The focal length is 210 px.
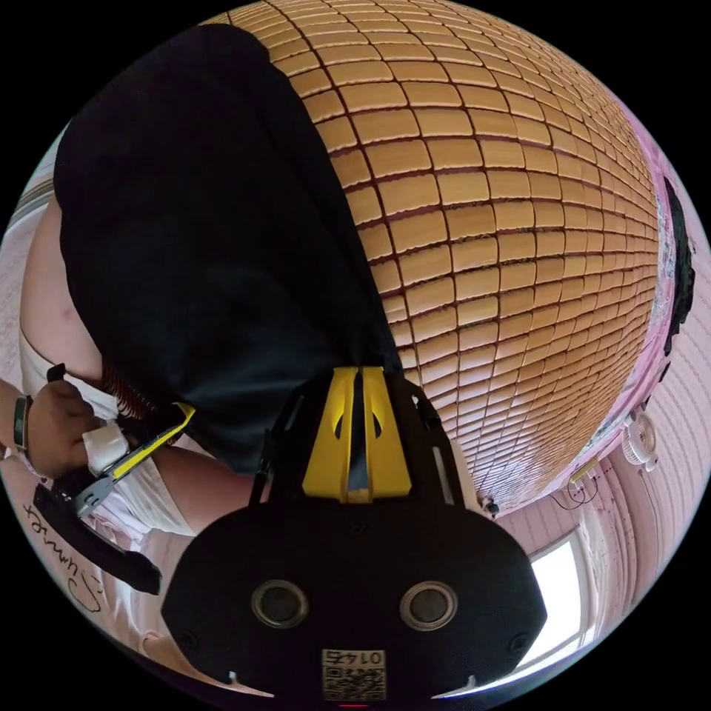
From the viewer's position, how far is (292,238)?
0.111 metres

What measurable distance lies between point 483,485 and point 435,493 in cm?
56.2

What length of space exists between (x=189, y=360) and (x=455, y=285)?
239 mm

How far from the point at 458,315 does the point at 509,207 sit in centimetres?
10.3

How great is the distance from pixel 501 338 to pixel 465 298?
6.6cm

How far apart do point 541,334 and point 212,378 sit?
0.340 metres

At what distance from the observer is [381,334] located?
0.514 feet

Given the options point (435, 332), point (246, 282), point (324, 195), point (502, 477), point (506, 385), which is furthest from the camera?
point (502, 477)

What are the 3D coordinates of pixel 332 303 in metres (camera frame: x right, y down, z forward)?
(-0.016, -0.041, 0.139)

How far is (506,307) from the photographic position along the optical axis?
158 mm

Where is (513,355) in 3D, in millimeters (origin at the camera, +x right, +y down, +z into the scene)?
(173, -8, 191)

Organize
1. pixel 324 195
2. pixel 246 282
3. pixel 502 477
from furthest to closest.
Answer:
pixel 502 477 > pixel 246 282 > pixel 324 195

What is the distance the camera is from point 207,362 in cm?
15.7

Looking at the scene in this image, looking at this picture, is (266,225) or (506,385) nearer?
(266,225)

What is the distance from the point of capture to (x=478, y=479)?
1.294 ft

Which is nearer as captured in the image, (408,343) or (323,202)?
(323,202)

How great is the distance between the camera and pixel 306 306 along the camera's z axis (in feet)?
0.454

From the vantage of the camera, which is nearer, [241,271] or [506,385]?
[241,271]

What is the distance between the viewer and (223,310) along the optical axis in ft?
0.443

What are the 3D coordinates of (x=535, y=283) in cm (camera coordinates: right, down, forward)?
(16.7, -7.4, 14.2)

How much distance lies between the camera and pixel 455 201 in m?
0.108

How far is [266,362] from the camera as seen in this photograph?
0.519 ft

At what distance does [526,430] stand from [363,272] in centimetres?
38.9
